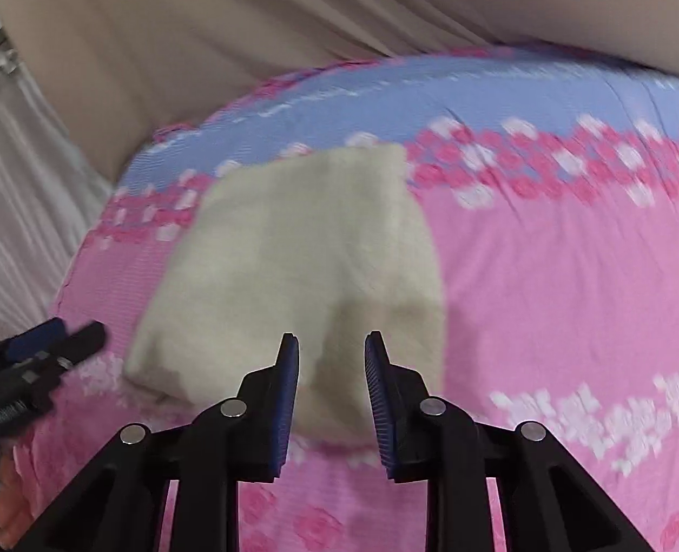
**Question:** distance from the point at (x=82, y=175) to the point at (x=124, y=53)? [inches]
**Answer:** Roughly 10.6 in.

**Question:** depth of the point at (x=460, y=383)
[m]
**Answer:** Roughly 0.211 m.

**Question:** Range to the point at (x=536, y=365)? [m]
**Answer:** Roughly 0.202 m.

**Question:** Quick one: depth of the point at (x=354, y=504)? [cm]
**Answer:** Roughly 18.5 cm.

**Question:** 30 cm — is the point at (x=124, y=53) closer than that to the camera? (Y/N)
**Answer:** N.

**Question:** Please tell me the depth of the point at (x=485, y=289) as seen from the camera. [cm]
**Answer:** Roughly 24.3 cm.

